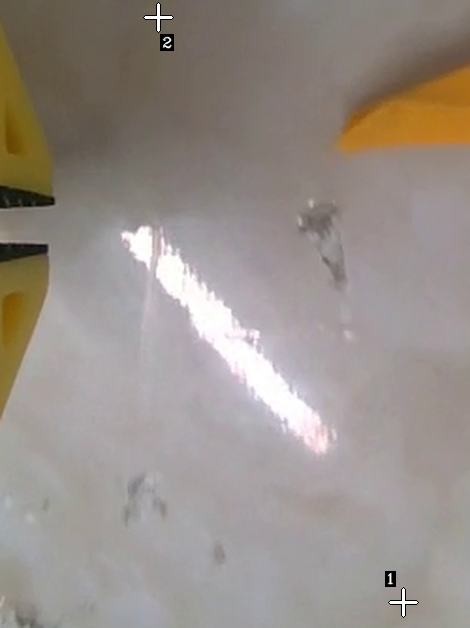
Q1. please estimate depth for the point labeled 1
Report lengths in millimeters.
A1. ~126 mm.

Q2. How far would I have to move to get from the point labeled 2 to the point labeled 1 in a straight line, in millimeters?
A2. ~99 mm.

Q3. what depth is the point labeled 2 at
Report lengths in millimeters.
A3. ~94 mm.

